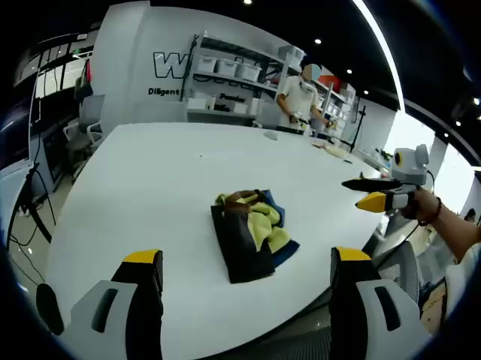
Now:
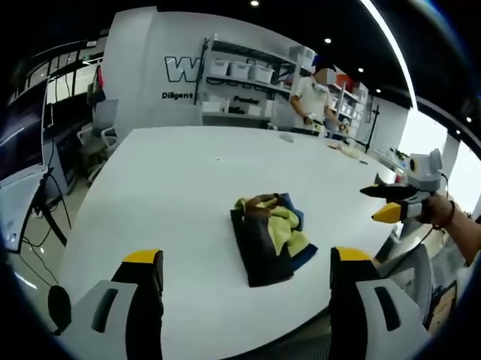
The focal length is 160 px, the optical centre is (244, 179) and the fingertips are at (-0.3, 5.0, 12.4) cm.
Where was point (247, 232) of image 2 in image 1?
[227, 228]
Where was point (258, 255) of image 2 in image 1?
[238, 251]
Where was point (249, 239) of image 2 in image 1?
[229, 235]
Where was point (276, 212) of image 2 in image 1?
[257, 208]
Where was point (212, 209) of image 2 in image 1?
[193, 205]
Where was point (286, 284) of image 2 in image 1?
[268, 281]
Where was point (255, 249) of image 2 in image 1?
[235, 245]
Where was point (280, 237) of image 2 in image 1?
[260, 233]
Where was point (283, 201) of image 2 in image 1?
[264, 197]
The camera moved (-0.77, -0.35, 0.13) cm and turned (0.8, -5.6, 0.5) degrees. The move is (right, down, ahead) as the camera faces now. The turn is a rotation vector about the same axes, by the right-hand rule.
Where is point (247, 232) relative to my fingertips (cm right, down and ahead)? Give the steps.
Match in image 1: (227, 228)
Lens distortion: small
With the camera's turn undone = (227, 228) rotated by (-0.8, 5.6, -0.5) degrees = (243, 230)
Parallax in x = 243 - 247 = -4 px, too small to triangulate
Estimated depth: about 27.0 cm
Right of the camera: about 0.6 cm
Down from the camera: about 9.3 cm
From the fingertips = (right, down, depth) - fingertips = (0.6, 9.3, 27.0) - (-0.3, 5.0, 12.4) = (0.9, 4.3, 14.6) cm
Is that point where the fingertips would close? no
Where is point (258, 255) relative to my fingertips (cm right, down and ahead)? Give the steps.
Match in image 1: (238, 251)
Lens distortion: small
With the camera's turn undone = (238, 251) rotated by (-0.8, 5.6, -0.5) degrees = (254, 254)
Parallax in x = 254 - 258 = -4 px, too small to triangulate
Estimated depth: about 24.8 cm
Right of the camera: about 2.4 cm
Down from the camera: about 12.8 cm
From the fingertips = (right, down, depth) - fingertips = (2.4, 12.8, 24.8) - (-0.3, 5.0, 12.4) = (2.7, 7.8, 12.4) cm
Is that point where the fingertips would close? no
